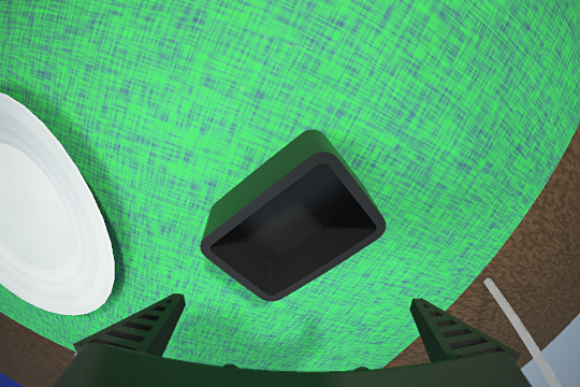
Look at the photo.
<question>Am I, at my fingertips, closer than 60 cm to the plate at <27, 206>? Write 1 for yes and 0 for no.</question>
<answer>1</answer>
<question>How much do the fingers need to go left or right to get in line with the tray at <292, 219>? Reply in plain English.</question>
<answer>Relative to the jaws, the side-to-side position of the tray is 0.5 cm to the left.</answer>
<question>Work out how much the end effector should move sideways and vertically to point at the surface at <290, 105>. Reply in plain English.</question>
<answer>You point straight at the surface at <290, 105> after moving 0.6 cm to the left and 8.4 cm up.</answer>
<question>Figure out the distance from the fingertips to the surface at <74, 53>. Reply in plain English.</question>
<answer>The distance separating the surface at <74, 53> from the fingertips is 21.1 cm.</answer>
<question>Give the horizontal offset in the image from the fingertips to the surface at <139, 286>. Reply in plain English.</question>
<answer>For the fingers to line up with the surface at <139, 286>, the hand should shift 15.3 cm to the left.</answer>
